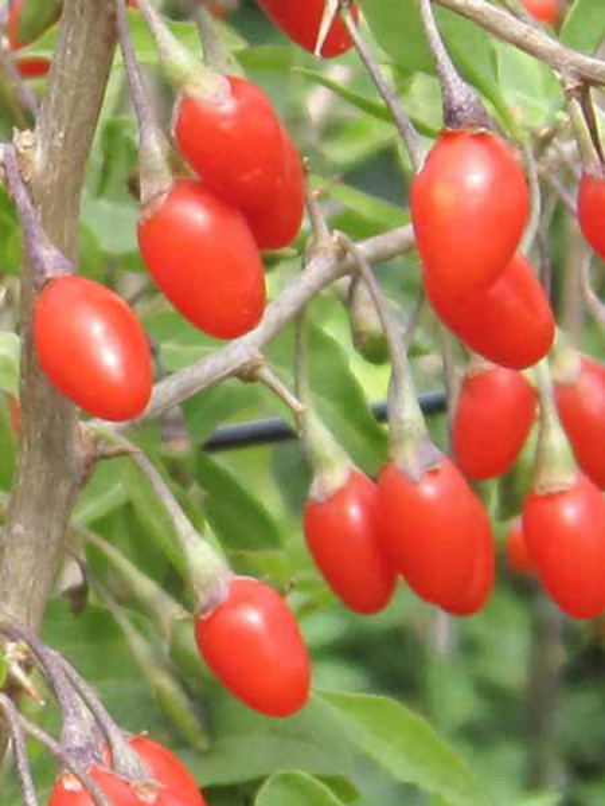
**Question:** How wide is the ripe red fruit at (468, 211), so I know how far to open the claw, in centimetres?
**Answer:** 1.1 centimeters.

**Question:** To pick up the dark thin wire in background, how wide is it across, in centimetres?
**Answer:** 0.3 centimeters.

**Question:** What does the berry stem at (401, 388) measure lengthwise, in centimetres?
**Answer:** 2.7 centimeters.

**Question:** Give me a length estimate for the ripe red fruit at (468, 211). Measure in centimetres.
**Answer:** 1.5 centimeters.

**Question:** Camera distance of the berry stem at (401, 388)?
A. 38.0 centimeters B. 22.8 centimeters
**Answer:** A.

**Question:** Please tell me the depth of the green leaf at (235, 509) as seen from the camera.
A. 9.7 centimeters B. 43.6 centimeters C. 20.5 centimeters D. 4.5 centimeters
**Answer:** B.

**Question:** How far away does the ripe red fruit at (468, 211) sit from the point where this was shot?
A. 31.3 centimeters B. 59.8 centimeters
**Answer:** A.

